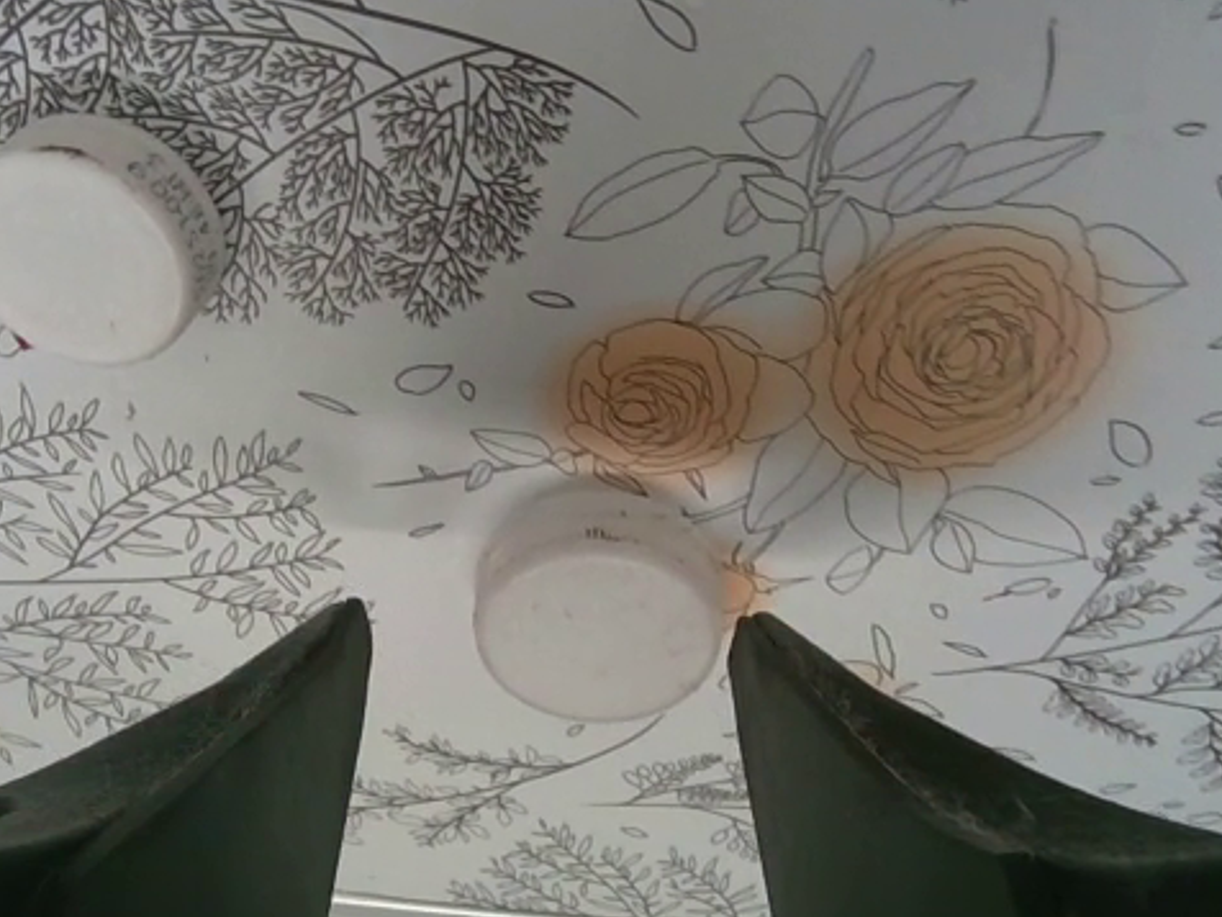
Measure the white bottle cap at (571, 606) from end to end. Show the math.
Actual size ≈ 3.8 cm
Edge pixels: (476, 606), (720, 606)
Apparent size = 720 - 476 = 244 px
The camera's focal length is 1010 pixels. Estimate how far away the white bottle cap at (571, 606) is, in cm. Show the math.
Distance from the camera = focal length × actual size / apparent size = 1010 × 3.8 / 244 = 15.7 cm
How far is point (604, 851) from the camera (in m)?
0.213
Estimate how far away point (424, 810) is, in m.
0.207
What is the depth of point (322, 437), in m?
0.152
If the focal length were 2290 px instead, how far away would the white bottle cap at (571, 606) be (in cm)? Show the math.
Distance from the camera = focal length × actual size / apparent size = 2290 × 3.8 / 244 = 35.7 cm
